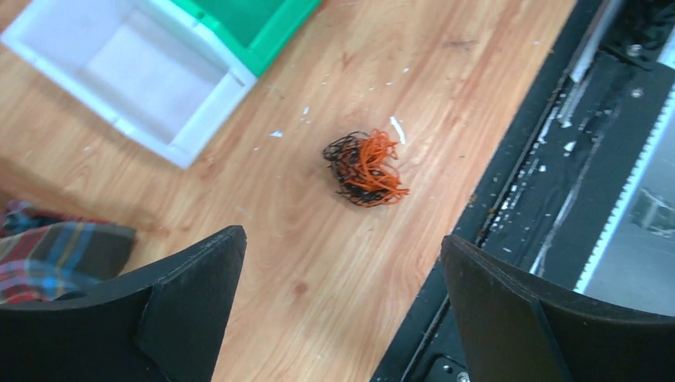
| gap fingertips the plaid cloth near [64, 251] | 24.9 centimeters |
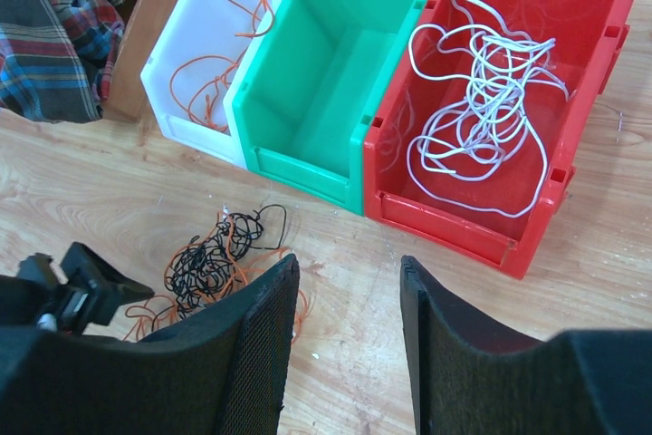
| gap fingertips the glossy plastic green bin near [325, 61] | 27.6 centimeters |
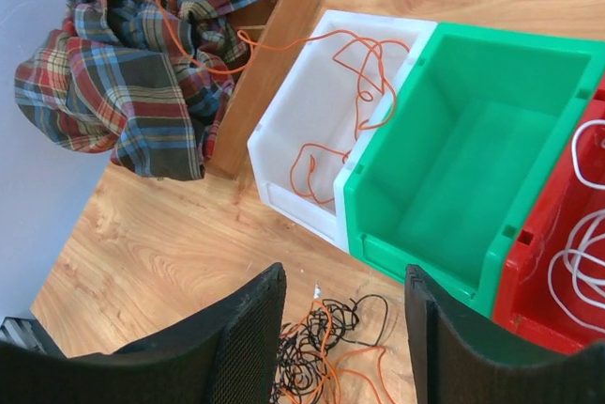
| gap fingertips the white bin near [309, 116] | 26.3 centimeters |
